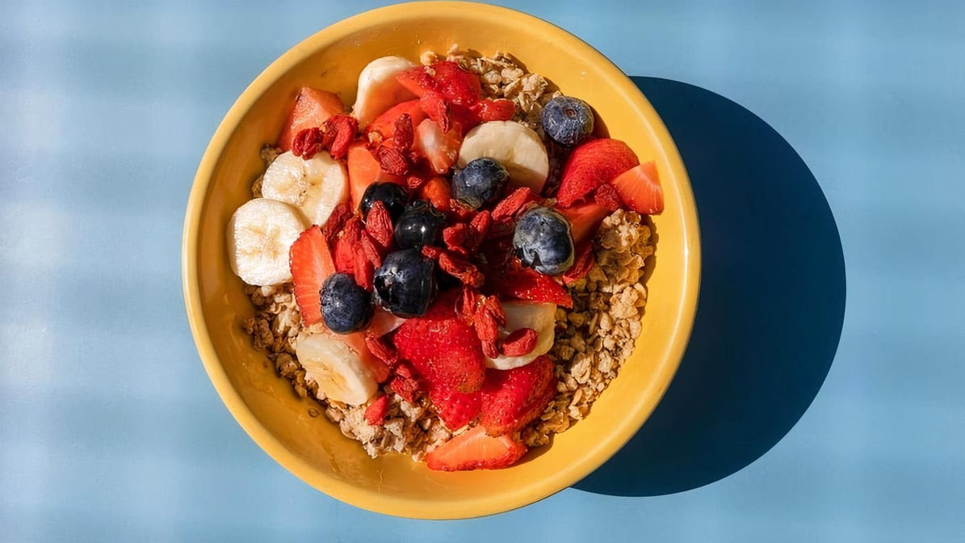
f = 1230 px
estimated width of the blueberry seen at (543, 241)	0.020 m
the banana slice seen at (509, 151) major axis length	0.027 m
measured depth of the red strawberry piece seen at (442, 347)	0.359 m
camera depth of the sliced strawberry seen at (475, 452)	0.376 m
the red strawberry piece seen at (442, 347) breadth	0.027 m
the sliced strawberry seen at (475, 452) longest dimension	0.031 m
real distance the red strawberry piece seen at (442, 347) to the sliced strawberry seen at (475, 452)	0.038 m
